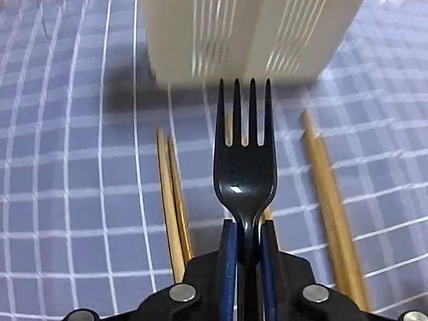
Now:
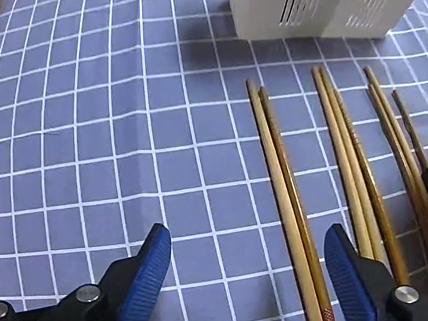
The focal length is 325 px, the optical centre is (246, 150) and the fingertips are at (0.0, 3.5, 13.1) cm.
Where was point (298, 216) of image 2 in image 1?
[186, 263]
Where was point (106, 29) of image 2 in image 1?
[45, 68]
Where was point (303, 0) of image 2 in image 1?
[211, 43]
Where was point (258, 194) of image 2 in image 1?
[153, 243]
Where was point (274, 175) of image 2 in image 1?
[170, 224]
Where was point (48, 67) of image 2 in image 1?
out of view
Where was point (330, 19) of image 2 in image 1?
[247, 61]
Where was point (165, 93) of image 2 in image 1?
[83, 136]
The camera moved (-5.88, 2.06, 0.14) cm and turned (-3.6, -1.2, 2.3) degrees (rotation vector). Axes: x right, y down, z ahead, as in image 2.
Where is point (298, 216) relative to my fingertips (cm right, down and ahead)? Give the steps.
Match in image 1: (186, 263)
Lens distortion: small
Corrected for the turn = (186, 263) rotated by (3.6, 1.2, -2.3) degrees = (198, 242)
Shift in x = 198 - 298 = -100 px
Pixels from centre = 198 - 246 = -48 px
Depth = (focal length * move right - pixels from centre * move ahead) / shift = (325 * (-5.88) - (-48) * 0.14) / (-100) = (-1911 - (-6.72)) / (-100) = -1904.28 / (-100) = 19.0 cm
Right of the camera = (x - centre x) * depth / focal length = (298 - 246) * 19.0 / 325 = 3.0 cm
Down from the camera = (y - centre y) * depth / focal length = (216 - 150) * 19.0 / 325 = 3.9 cm
From the fingertips = (right, down, depth) - fingertips = (3.0, 3.9, 19.0) - (0.0, 3.5, 13.1) = (3.0, 0.4, 5.9) cm
Would closing now pinch that exact spot? no
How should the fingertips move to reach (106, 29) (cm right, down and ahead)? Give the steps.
Match in image 1: (45, 68)
Lens distortion: too large to triangulate
Estimated depth: about 22.8 cm
Right of the camera: about -11.1 cm
Down from the camera: about -9.6 cm
From the fingertips = (right, down, depth) - fingertips = (-11.1, -9.6, 22.8) - (0.0, 3.5, 13.1) = (-11.1, -13.1, 9.7) cm
Would closing now pinch that exact spot? no
